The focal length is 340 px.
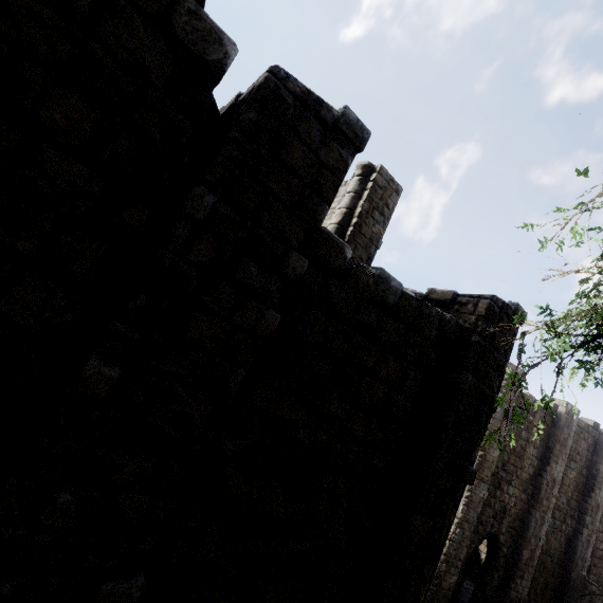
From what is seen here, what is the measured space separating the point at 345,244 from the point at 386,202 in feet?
23.8

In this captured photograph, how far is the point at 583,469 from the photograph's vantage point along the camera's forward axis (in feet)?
64.2

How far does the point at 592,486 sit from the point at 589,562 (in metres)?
4.11

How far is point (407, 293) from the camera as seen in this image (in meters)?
5.16

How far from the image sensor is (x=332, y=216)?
38.5 feet

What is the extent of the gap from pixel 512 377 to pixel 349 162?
2762mm

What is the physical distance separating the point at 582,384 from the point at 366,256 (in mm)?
7211

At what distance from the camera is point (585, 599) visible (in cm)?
1958

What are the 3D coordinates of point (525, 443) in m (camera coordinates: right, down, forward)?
(12.25, 7.44, 18.00)

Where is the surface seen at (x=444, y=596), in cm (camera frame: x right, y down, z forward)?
(677, 1327, 1565)

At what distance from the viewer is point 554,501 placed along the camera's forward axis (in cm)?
1816

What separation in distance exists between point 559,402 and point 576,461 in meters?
3.79

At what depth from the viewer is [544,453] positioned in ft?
60.5

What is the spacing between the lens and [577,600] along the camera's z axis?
16.0 m

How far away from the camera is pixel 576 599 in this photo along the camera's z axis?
16050mm

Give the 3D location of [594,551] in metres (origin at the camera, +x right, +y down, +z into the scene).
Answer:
(17.51, 14.53, 19.86)

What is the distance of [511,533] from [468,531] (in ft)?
11.6

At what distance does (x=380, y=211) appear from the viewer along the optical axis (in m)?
10.7
